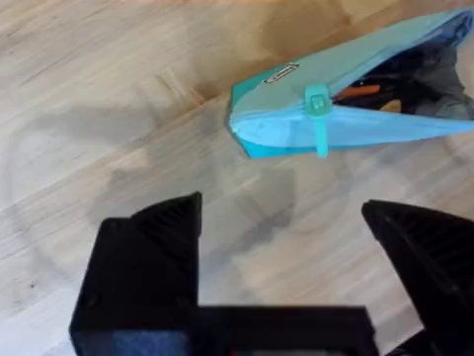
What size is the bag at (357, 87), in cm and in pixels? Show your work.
True size ≈ 23.0 cm
Edges: (230, 110), (455, 71)
Size in pixels = √((455 - 230)² + (110 - 71)²) = 228 px
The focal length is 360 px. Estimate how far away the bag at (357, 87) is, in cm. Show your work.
Depth = focal length × true size / size in pixels = 360 × 23.0 / 228 = 36.3 cm
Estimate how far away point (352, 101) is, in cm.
35.2
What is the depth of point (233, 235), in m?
0.38
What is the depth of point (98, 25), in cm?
33.6
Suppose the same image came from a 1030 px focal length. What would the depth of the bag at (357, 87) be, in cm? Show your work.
Depth = focal length × true size / size in pixels = 1030 × 23.0 / 228 = 103.9 cm
